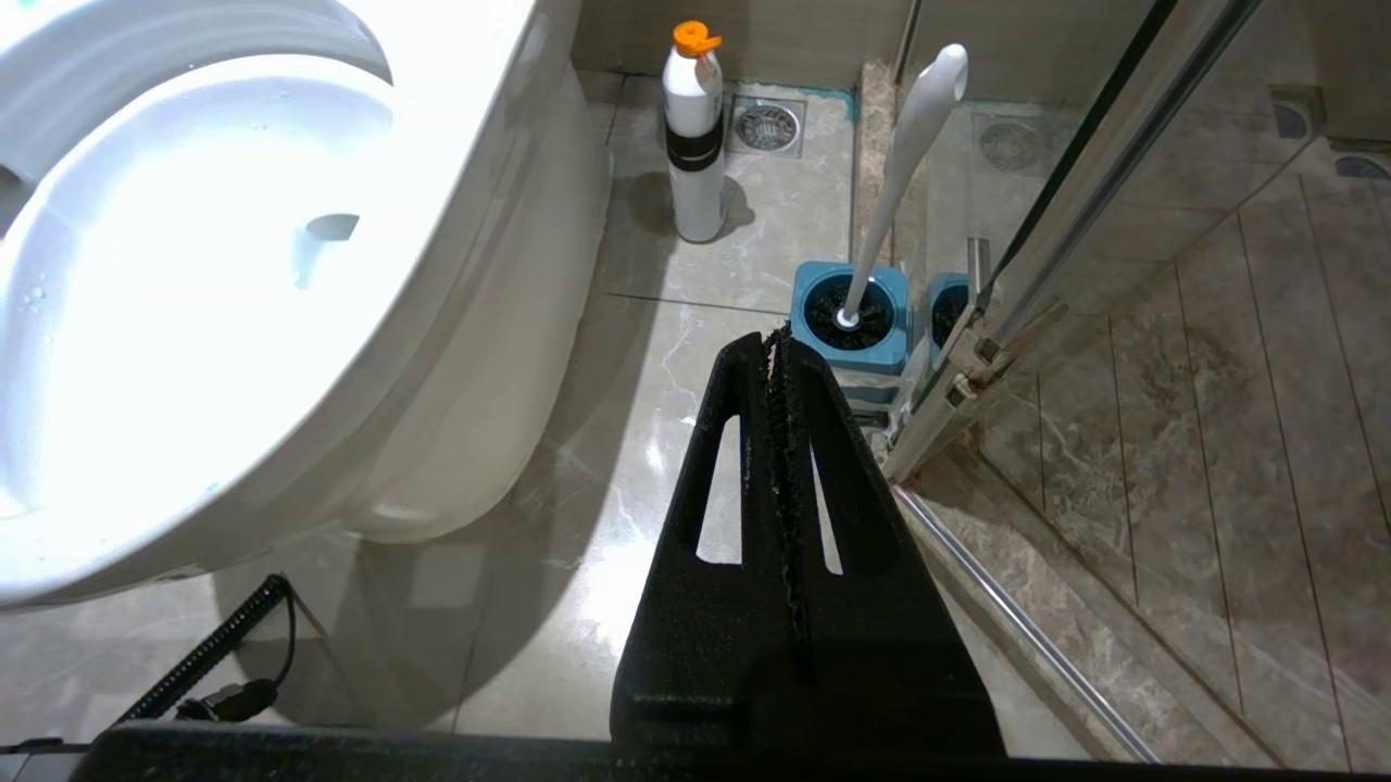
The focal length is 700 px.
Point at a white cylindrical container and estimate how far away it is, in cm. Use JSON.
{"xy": [692, 79], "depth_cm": 65.5}
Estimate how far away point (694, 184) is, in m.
0.759
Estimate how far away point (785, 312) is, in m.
0.806
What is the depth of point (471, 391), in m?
0.617
